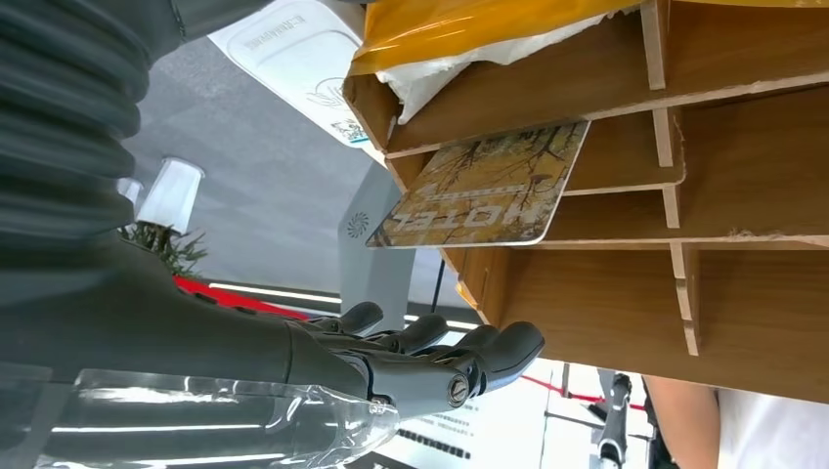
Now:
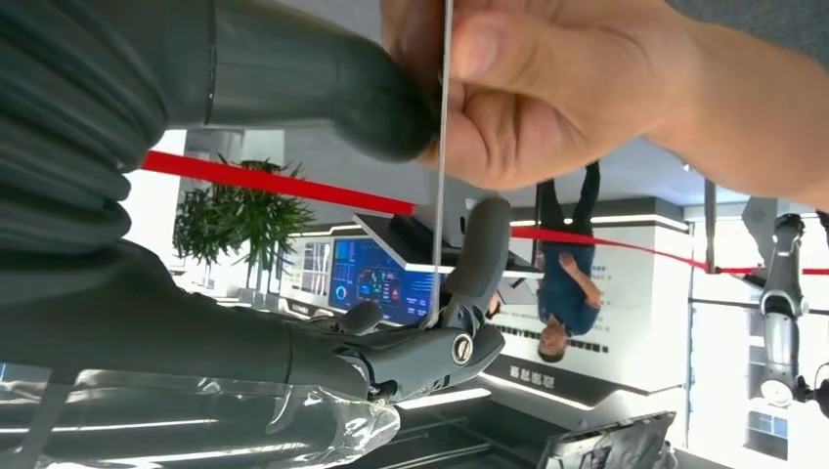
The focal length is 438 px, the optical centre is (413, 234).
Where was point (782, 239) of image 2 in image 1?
[617, 395]
